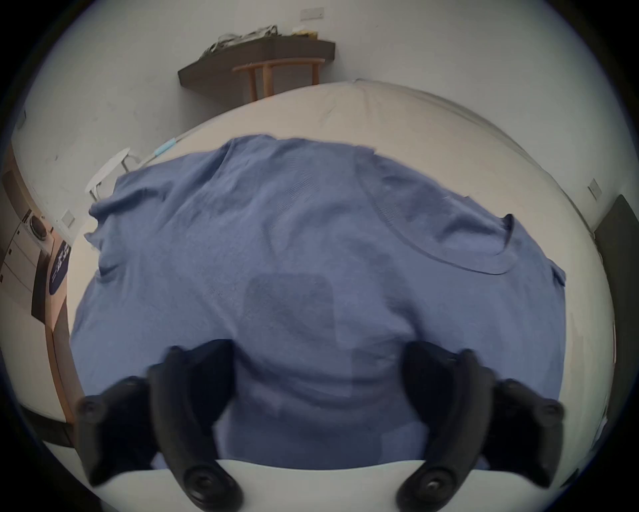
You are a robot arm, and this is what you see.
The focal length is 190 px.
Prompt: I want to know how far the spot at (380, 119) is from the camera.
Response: about 11.2 inches

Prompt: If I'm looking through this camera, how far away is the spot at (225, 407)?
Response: about 3.4 inches

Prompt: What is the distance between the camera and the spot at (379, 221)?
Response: about 6.8 inches

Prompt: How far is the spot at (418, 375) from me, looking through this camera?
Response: about 3.7 inches

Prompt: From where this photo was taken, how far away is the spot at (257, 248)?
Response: about 6.0 inches

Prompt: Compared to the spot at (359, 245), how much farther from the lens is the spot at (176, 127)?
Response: about 31.4 inches

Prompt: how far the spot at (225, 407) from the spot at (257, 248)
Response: about 4.9 inches

